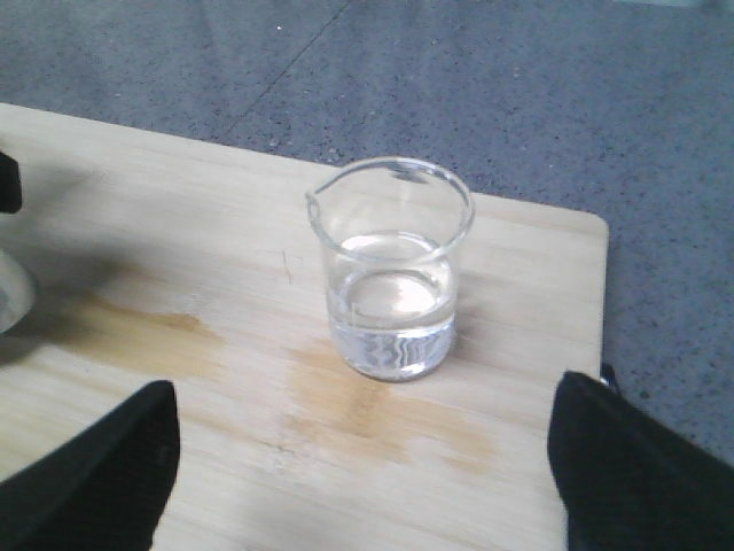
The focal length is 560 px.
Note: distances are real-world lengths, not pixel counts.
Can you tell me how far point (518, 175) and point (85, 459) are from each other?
0.27 meters

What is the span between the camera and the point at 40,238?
0.823 ft

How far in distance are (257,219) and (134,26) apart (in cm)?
30.9

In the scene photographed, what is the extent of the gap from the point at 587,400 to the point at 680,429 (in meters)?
0.12

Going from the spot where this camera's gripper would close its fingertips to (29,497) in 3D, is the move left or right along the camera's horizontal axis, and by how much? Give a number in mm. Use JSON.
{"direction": "left", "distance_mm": 45}

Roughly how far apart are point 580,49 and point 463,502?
0.37 meters

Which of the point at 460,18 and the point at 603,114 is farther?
the point at 460,18

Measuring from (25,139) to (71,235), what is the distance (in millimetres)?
98

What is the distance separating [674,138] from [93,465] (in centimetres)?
34.9

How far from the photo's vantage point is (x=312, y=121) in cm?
35.6

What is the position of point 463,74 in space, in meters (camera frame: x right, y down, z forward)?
(0.065, -0.134, 0.399)

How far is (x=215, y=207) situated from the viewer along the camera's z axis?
10.39 inches

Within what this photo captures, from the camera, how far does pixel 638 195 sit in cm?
29.4

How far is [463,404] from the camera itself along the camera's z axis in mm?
184

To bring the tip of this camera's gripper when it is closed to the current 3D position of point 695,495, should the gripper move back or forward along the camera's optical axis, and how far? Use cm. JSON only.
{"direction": "back", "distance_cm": 4.6}

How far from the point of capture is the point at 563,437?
110 mm

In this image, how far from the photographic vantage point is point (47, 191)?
27.6cm

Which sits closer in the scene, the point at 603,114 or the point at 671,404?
the point at 671,404

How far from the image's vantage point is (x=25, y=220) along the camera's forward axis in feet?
0.85

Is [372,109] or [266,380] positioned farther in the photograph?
[372,109]

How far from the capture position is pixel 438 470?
168 millimetres

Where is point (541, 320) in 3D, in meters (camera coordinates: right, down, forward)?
(0.063, 0.021, 0.210)

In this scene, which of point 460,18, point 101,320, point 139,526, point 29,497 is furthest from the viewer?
point 460,18

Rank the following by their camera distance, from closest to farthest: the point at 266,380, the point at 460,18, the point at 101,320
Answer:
the point at 266,380, the point at 101,320, the point at 460,18

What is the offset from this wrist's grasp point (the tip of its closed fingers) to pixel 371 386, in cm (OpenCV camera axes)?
(-0.1, 1.0, 7.3)

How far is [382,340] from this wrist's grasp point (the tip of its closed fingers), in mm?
61

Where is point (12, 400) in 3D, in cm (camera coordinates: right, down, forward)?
(-12.0, 4.6, 19.0)
